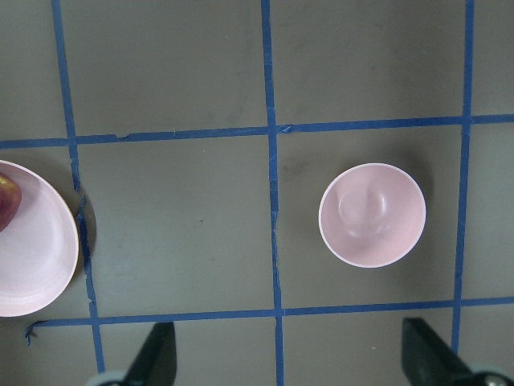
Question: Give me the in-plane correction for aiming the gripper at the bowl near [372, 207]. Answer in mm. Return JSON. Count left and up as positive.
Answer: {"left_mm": -125, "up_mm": 11}

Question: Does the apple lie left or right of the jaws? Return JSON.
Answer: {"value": "left"}

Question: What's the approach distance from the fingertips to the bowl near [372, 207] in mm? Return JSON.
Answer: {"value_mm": 303}

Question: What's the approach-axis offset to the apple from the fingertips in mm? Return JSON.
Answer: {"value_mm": 260}

